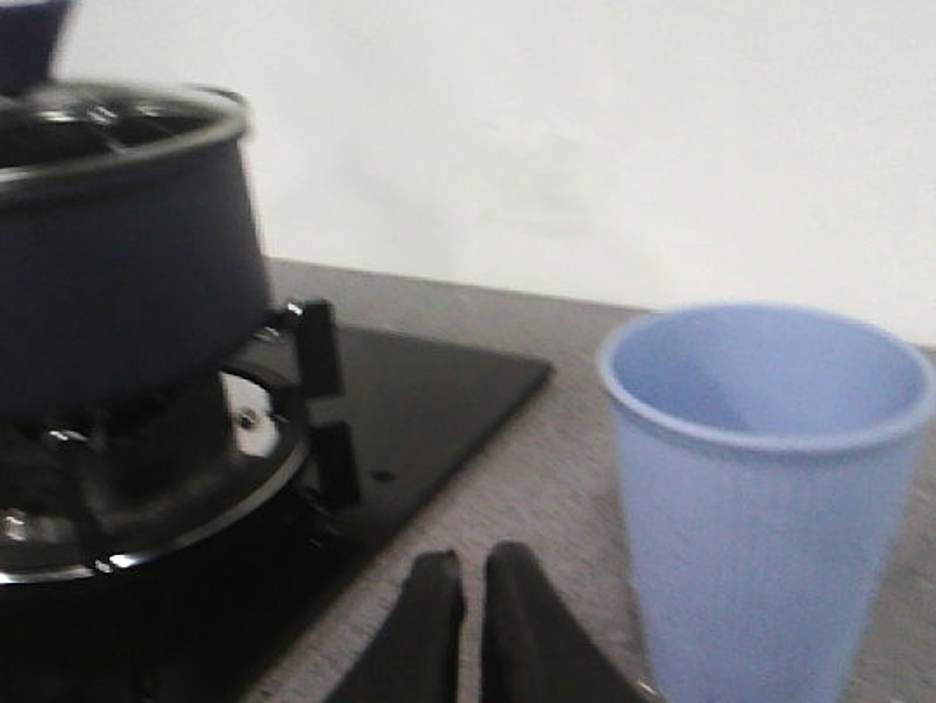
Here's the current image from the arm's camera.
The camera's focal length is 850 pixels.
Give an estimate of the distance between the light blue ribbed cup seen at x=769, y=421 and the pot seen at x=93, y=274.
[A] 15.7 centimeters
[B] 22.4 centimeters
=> B
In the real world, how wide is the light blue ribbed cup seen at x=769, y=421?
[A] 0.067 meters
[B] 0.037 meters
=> A
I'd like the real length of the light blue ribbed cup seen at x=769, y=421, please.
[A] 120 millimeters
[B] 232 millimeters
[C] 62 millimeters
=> A
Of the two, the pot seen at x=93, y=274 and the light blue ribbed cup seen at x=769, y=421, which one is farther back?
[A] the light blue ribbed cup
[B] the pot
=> B
